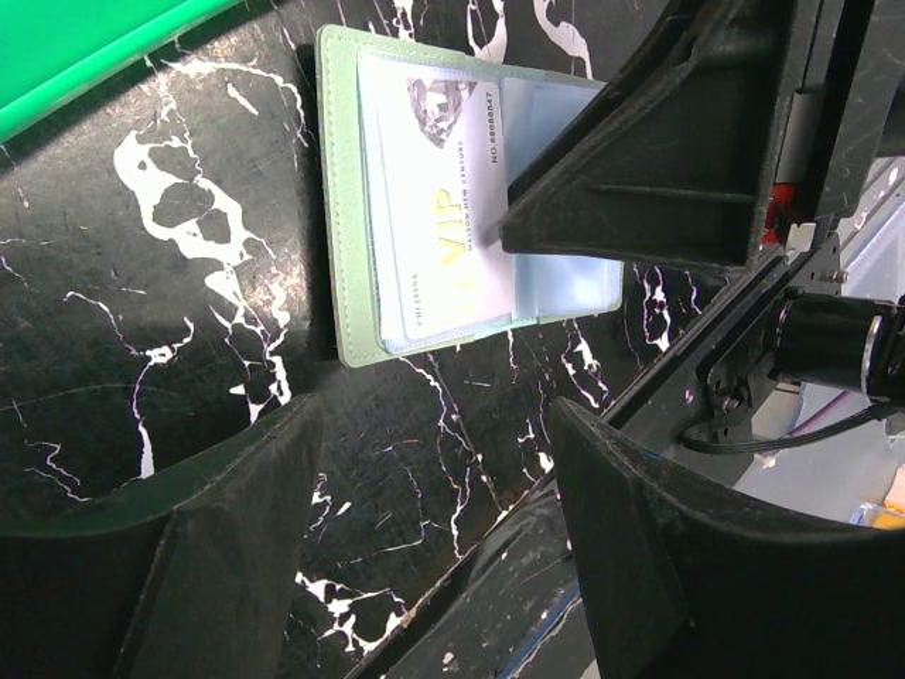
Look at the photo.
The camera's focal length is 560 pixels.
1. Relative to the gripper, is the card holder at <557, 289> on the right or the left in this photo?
Right
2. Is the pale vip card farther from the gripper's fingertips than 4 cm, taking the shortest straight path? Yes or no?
Yes
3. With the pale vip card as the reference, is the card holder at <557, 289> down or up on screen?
Down
